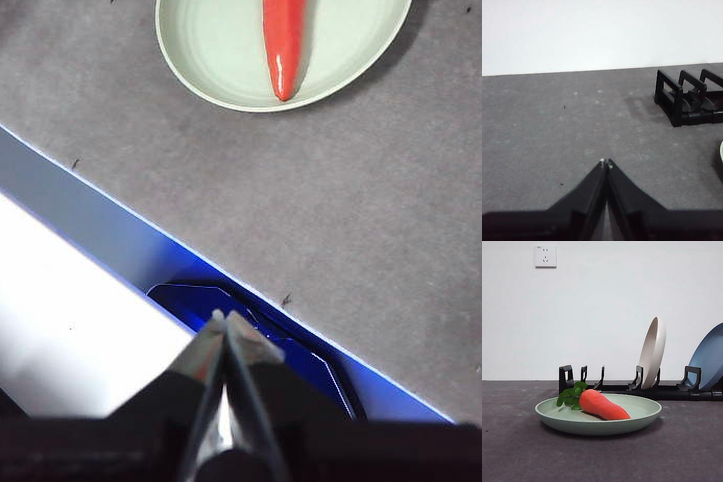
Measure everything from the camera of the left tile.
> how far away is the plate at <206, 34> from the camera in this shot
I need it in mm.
399 mm.
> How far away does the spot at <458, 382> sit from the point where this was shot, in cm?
30.2 cm.
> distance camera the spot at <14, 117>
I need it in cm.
43.3 cm.
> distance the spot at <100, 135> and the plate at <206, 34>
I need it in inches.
4.9 in.
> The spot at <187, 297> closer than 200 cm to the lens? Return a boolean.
True
